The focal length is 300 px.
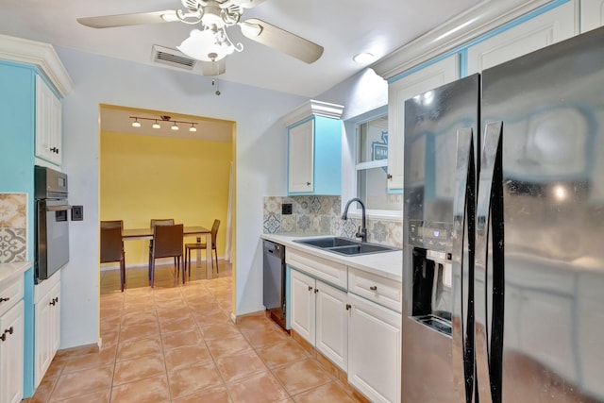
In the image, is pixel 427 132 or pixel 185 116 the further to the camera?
pixel 185 116

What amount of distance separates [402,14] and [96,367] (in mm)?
3277

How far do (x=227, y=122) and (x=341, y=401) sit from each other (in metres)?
2.58

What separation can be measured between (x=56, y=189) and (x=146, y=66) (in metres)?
1.29

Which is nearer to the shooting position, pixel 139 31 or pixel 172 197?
pixel 139 31

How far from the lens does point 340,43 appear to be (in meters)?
2.27

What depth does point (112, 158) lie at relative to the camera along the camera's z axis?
527 cm

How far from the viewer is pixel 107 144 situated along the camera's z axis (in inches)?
206

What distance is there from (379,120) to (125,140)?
4.63 m

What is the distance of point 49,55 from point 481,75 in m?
2.38

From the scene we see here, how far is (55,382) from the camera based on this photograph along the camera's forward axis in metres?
2.06

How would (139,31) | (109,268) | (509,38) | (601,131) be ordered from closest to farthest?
(601,131)
(509,38)
(139,31)
(109,268)

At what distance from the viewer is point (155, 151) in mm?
5578

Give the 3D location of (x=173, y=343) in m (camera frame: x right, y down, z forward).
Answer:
(-1.13, 1.25, 2.65)

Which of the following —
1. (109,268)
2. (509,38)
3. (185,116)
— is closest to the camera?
(509,38)

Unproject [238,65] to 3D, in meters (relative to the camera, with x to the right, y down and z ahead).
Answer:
(-0.56, -1.20, 2.66)

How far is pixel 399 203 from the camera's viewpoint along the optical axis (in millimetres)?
2500

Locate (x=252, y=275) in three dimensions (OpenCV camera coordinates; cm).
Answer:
(-52, 77, 316)

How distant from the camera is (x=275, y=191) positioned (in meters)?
3.27

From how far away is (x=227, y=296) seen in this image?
388 cm

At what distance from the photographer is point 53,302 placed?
2168 millimetres

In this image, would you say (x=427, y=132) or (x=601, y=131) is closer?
(x=601, y=131)

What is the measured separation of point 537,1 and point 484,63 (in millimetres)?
282
